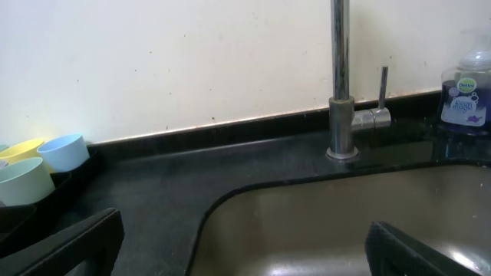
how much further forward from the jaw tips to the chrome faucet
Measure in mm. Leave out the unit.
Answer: 293
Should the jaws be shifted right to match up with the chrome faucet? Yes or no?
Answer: Yes
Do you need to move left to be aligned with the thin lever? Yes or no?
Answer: No
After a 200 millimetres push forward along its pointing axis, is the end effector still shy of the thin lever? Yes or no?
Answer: Yes
